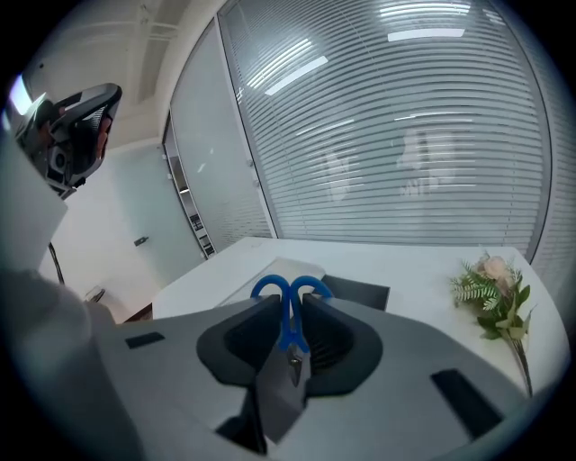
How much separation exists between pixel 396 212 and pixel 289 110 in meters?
0.503

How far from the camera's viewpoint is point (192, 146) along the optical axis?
0.863m

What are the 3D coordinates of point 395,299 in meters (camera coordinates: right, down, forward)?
(0.219, 0.147, 0.219)

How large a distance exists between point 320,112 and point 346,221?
0.377 meters

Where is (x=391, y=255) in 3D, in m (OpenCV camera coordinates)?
(0.290, 0.078, 0.333)

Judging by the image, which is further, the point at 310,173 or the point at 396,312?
the point at 310,173

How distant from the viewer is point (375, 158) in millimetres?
331

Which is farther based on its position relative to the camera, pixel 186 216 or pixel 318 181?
pixel 186 216

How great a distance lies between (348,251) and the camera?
41.2 centimetres

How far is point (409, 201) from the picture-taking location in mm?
319

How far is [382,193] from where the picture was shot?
361mm

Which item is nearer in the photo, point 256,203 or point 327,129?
point 327,129

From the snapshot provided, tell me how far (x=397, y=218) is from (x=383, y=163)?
0.172 m

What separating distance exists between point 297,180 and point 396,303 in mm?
492

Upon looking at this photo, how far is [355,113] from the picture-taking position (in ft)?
0.996

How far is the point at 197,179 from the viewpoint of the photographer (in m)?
1.008

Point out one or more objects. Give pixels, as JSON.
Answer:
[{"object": "scissors", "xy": [291, 347]}, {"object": "container", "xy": [364, 291]}]

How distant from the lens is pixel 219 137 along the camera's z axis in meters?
0.648
